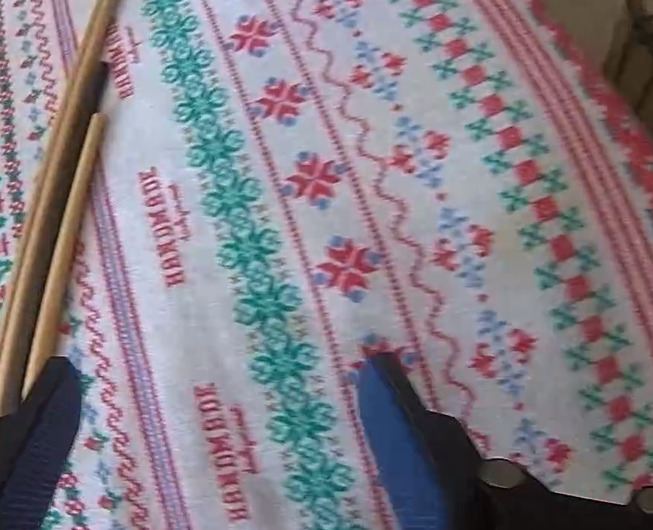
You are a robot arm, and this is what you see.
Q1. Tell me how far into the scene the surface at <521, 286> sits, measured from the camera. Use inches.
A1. Roughly 5.6 in from the viewpoint.

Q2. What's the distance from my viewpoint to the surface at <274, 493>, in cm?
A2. Its depth is about 14.4 cm.

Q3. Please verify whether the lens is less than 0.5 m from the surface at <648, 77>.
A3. Yes

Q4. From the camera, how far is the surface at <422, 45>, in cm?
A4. About 16.3 cm from the camera.

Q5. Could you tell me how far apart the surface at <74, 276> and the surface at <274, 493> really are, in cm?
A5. Estimated: 9.5 cm.

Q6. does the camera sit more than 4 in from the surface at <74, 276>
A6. Yes

